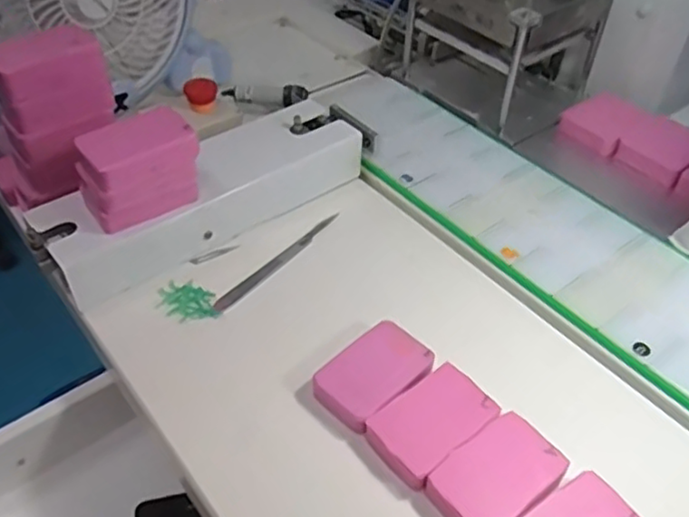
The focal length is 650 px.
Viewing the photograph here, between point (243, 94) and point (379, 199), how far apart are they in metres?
0.18

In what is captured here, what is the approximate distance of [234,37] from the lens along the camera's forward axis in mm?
744

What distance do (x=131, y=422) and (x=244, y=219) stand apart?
178 millimetres

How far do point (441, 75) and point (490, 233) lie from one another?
0.870ft

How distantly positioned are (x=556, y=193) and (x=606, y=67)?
18.8cm

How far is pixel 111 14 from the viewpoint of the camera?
547 millimetres

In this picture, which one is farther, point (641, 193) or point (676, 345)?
point (641, 193)

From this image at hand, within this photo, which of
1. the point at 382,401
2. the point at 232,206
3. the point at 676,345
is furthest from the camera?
the point at 232,206

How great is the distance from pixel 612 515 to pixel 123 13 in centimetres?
52.6

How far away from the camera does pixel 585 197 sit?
0.54 meters

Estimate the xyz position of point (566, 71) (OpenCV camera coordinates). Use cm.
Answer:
(23.8, -20.1, 69.8)

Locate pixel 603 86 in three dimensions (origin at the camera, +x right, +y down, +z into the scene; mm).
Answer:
(263, -174, 661)

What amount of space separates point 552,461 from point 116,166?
31.5 cm

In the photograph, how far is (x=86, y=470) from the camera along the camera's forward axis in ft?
1.57

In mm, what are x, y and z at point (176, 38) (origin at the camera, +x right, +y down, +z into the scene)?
(-158, -207, 613)

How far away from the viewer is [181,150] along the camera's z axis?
435 mm

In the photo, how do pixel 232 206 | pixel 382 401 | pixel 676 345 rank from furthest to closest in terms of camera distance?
pixel 232 206, pixel 676 345, pixel 382 401

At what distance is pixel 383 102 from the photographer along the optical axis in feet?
2.11

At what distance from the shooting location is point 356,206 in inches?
21.14

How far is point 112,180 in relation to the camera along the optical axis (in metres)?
0.42

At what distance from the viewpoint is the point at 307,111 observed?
56.4 cm

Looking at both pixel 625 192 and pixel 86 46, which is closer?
pixel 86 46

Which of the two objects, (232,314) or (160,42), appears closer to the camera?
(232,314)
